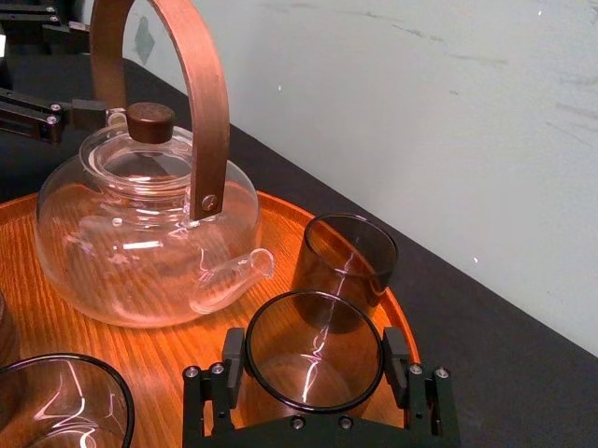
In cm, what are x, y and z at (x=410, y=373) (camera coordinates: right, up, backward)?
(4.5, -6.0, -15.1)

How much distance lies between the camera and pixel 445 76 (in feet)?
1.051

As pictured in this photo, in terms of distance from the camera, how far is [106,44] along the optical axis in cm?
22.2

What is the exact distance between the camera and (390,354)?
0.165 metres

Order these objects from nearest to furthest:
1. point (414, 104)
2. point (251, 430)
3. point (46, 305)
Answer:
1. point (251, 430)
2. point (46, 305)
3. point (414, 104)

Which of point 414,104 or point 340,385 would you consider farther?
point 414,104

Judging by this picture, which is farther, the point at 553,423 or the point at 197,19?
the point at 553,423

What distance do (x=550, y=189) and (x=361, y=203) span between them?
189 mm

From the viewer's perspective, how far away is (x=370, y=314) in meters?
0.264

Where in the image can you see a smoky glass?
[314, 347]

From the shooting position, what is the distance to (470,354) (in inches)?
10.79

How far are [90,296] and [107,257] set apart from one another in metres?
0.029

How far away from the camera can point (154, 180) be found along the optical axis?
0.673ft

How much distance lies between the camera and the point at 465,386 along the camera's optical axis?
251mm

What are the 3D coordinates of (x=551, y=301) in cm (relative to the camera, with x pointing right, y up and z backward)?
(21.8, -6.2, -31.7)

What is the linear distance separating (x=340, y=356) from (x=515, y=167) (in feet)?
0.741

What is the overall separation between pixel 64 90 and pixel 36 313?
417 mm

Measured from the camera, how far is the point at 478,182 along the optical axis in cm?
32.9
